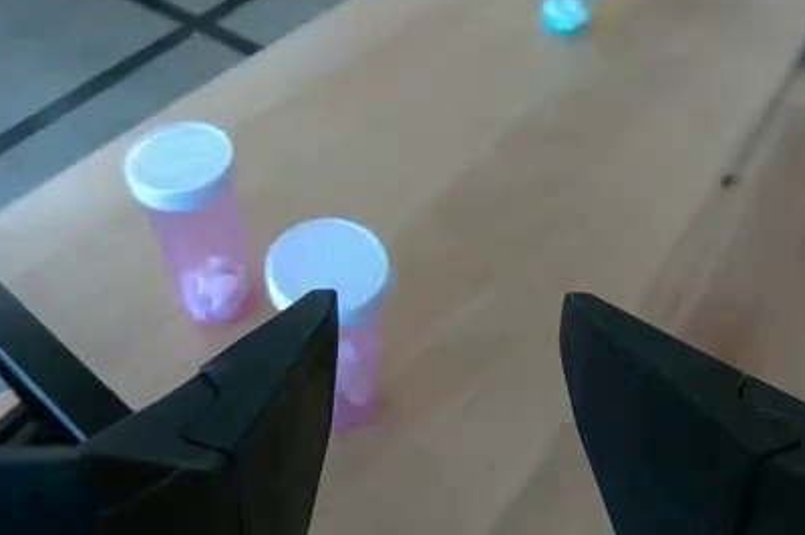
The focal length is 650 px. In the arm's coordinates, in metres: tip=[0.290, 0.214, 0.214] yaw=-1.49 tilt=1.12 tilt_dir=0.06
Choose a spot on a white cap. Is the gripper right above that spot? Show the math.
White cap: at (325, 254)
Going straight down, the gripper lands at: (435, 506)
Gap right in the picture ~ -0.027 m
Gap up in the picture ~ 0.031 m
Picture right, in the arm's axes = (cos(yaw), sin(yaw)) = (cos(-1.49), sin(-1.49)) = (0.081, -0.997)
Picture up, in the arm's axes = (-sin(yaw), cos(yaw)) = (0.997, 0.081)
Move = gap right * picture right + gap up * picture up = -0.027 * (0.081, -0.997) + 0.031 * (0.997, 0.081) = (0.029, 0.029) m
Target = tip + move = (0.290, 0.214) + (0.029, 0.029) = (0.319, 0.243) m
Distance to move = sqrt(0.029**2 + 0.029**2) = 0.041 m
Lined up (within 0.02 m)? 0.041 >= 0.02, so no
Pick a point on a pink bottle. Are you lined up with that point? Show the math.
Pink bottle: at (182, 155)
Going straight down, the gripper lands at: (435, 506)
Gap right in the picture ~ -0.064 m
Gap up in the picture ~ 0.060 m
Picture right, in the arm's axes = (cos(yaw), sin(yaw)) = (cos(-1.49), sin(-1.49)) = (0.081, -0.997)
Picture up, in the arm's axes = (-sin(yaw), cos(yaw)) = (0.997, 0.081)
Move = gap right * picture right + gap up * picture up = -0.064 * (0.081, -0.997) + 0.060 * (0.997, 0.081) = (0.055, 0.069) m
Target = tip + move = (0.290, 0.214) + (0.055, 0.069) = (0.345, 0.283) m
Distance to move = sqrt(0.055**2 + 0.069**2) = 0.088 m
Lined up (within 0.02 m)? 0.088 >= 0.02, so no
